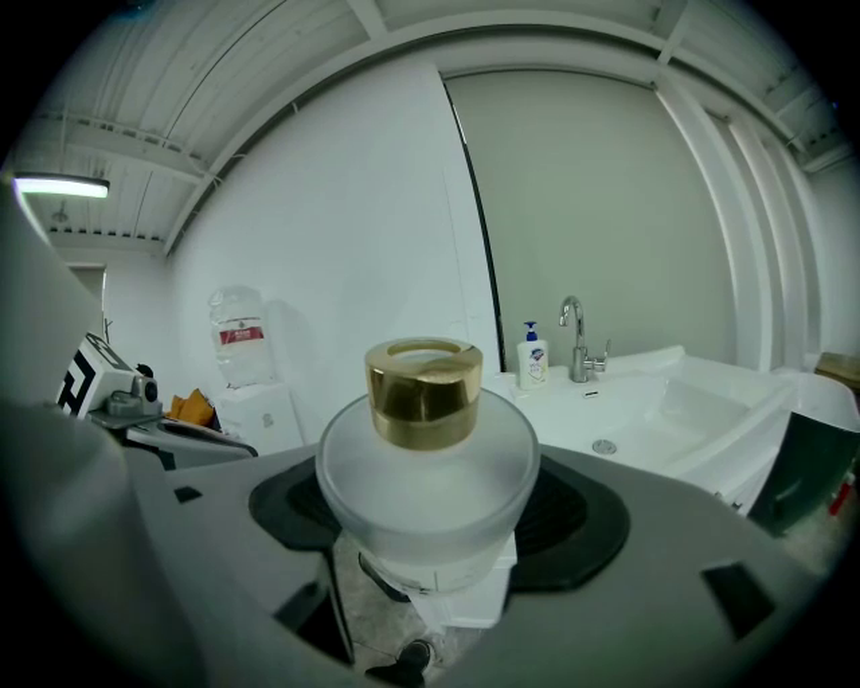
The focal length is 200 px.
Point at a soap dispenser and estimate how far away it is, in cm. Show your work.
Pixel: (531, 359)
Edge pixels: (532, 321), (532, 389)
Apparent size = 389 − 321 = 68 px
True size ≈ 19.6 cm
Depth = focal length × true size / apparent size = 200 × 19.6 / 68 = 57.6 cm
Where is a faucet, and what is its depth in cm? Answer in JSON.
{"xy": [578, 340], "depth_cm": 52.9}
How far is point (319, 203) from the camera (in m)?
0.760
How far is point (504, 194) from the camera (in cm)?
70.6
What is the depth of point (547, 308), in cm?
72.1
